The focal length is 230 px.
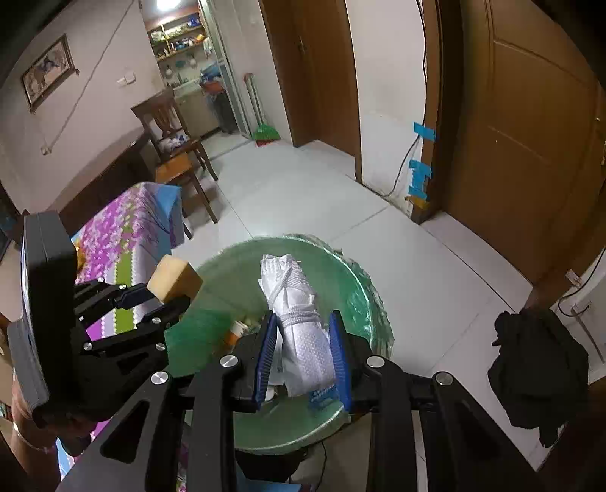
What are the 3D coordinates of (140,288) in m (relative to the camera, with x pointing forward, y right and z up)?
(0.181, -0.155, -0.029)

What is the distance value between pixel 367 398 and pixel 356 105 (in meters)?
1.413

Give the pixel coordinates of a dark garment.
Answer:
(538, 363)

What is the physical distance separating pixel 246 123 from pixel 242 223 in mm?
1502

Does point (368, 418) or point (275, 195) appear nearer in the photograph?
point (368, 418)

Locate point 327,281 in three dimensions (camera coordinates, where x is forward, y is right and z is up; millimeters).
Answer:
(285, 30, -29)

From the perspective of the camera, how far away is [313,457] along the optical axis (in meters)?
0.635

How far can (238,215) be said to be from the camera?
1554mm

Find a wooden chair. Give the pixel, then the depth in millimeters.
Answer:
(174,151), 1547 millimeters

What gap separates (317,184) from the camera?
161.3 centimetres

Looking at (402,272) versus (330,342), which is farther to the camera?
(402,272)

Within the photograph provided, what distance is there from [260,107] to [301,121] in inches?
24.53

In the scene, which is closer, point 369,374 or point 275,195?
point 369,374

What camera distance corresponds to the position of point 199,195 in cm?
146.3

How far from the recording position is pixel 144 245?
0.352 meters

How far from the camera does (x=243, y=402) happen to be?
64 mm

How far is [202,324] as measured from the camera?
0.980ft

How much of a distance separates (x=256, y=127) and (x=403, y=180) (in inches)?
74.06

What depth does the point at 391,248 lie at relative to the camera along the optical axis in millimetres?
1164
